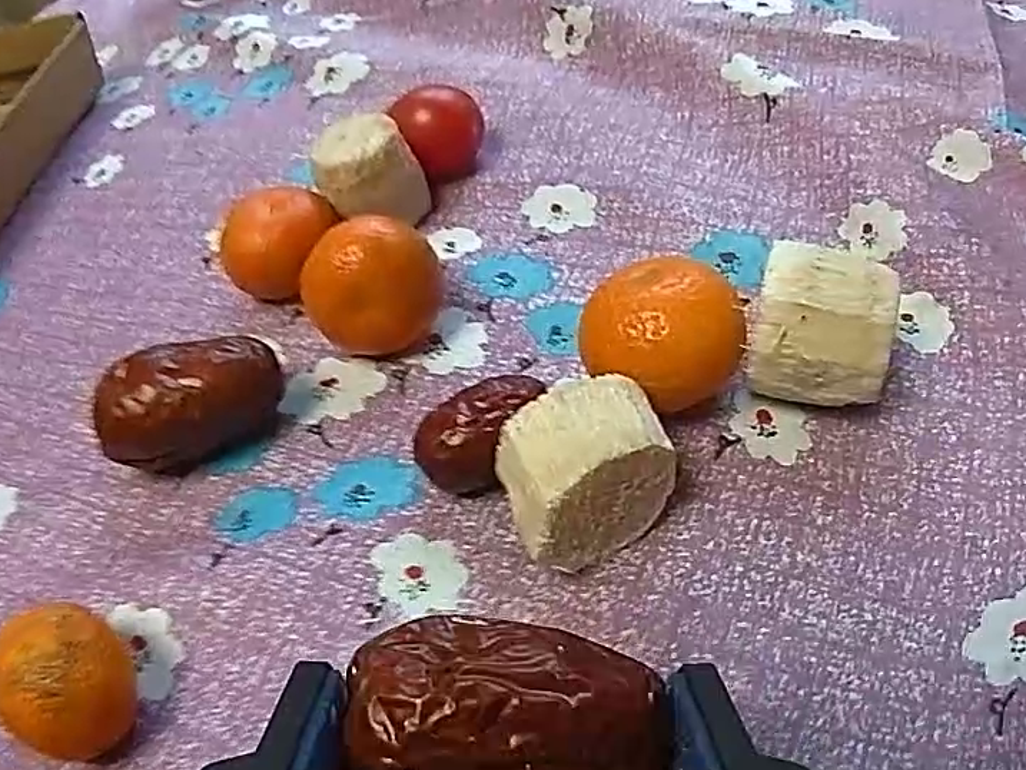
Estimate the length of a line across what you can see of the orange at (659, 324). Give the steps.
True size ≈ 3.5 cm
Endpoints: (597, 288), (736, 369)
Size in pixels = sqrt((736 - 597)^2 + (369 - 288)^2) = 161 px
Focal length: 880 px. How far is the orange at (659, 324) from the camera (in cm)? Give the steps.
Distance = focal length * true size / size in pixels = 880 * 3.5 / 161 = 19.1 cm
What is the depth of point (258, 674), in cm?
17.2
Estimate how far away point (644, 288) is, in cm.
18.1
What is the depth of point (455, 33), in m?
0.32
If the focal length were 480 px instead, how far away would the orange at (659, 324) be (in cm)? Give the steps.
Distance = focal length * true size / size in pixels = 480 * 3.5 / 161 = 10.4 cm
